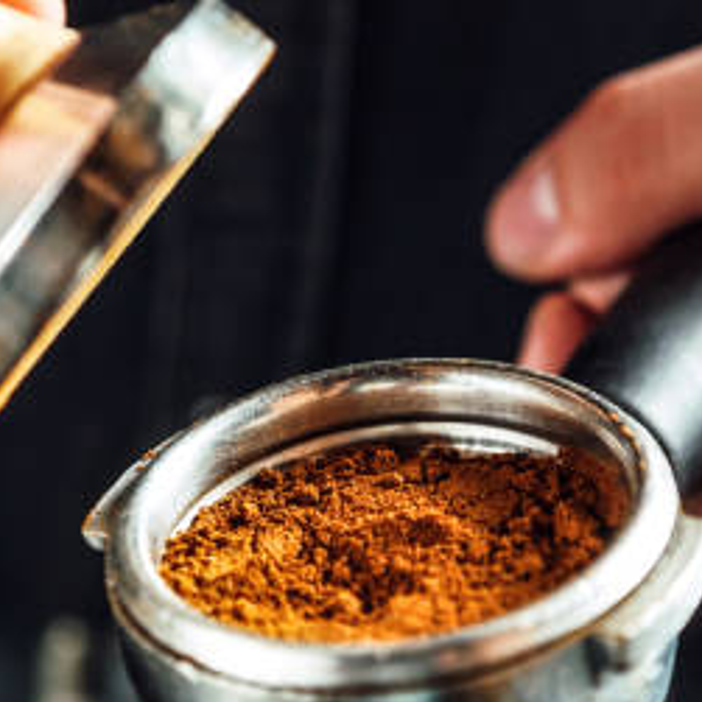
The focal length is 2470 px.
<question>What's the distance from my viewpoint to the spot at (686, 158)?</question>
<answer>37.4 cm</answer>
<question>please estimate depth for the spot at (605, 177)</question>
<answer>38.7 cm</answer>
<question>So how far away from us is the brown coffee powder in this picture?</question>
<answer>30.1 cm</answer>
